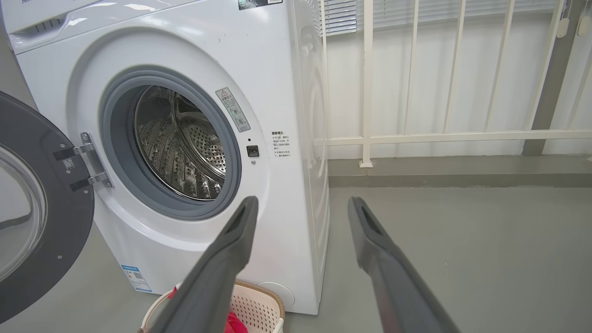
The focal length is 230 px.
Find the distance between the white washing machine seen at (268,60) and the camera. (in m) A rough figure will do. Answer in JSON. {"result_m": 0.33}
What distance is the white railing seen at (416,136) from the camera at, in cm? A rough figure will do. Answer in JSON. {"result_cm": 118}
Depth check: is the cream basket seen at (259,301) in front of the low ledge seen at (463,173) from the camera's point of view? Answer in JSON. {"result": true}
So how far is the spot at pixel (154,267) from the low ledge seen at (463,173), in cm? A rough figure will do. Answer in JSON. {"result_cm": 131}
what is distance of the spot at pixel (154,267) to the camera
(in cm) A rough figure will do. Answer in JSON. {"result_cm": 62}
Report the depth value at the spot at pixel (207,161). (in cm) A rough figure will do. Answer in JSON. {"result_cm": 86}
